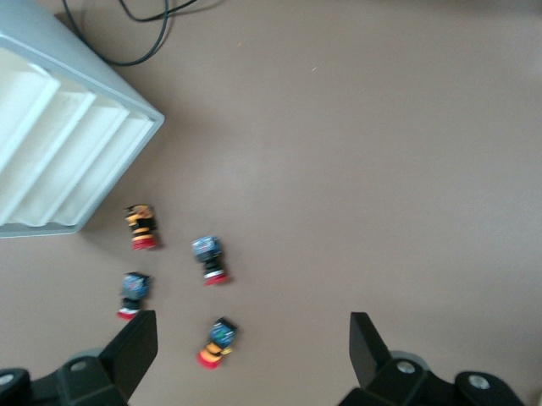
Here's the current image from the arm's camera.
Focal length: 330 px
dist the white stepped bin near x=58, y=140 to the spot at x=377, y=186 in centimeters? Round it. 46 centimetres
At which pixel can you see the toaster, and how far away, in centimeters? no toaster in view
